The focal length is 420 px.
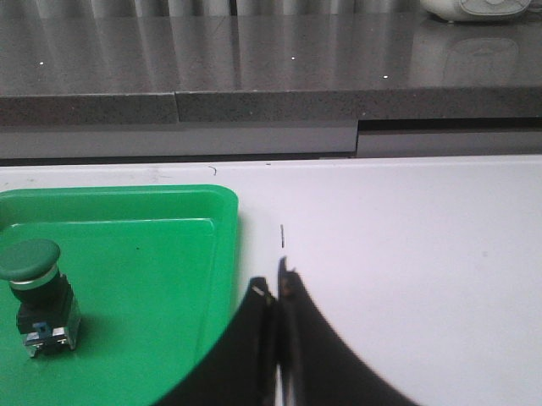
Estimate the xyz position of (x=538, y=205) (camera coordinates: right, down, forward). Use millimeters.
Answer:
(282, 13, 441)

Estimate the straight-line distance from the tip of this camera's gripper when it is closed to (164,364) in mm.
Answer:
197

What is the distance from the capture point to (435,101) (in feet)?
1.639

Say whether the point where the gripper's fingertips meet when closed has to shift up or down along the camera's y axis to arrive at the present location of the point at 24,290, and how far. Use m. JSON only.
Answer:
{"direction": "down", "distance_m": 0.027}

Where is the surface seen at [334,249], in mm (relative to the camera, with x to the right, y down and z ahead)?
(61, 52, 385)

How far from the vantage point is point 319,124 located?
20.93 inches

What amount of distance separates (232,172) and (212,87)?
106 mm

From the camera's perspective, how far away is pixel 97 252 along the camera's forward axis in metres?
0.386

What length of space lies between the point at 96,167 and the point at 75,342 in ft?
0.960

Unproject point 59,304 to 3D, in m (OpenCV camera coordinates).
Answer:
(-0.136, 0.073, 0.274)

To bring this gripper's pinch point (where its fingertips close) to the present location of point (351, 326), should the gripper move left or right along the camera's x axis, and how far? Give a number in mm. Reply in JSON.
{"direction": "right", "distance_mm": 58}

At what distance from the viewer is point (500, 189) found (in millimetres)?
471

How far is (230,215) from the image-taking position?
0.388 m

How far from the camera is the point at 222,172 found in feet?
1.708

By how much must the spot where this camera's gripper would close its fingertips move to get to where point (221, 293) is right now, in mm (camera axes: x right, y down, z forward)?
(-37, 40, 183)

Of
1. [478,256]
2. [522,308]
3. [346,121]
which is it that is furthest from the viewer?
[346,121]

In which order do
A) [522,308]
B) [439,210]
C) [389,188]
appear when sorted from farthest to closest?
[389,188], [439,210], [522,308]

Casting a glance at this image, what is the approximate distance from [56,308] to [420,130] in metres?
0.453

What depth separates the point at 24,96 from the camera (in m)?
0.495

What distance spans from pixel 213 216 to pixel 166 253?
6.4 cm

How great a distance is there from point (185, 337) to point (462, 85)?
0.423 metres

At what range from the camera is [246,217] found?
0.433 m

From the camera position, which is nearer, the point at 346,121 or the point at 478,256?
the point at 478,256

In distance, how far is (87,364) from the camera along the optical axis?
0.923ft

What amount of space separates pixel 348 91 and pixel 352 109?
0.90 inches

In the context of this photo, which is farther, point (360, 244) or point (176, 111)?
point (176, 111)
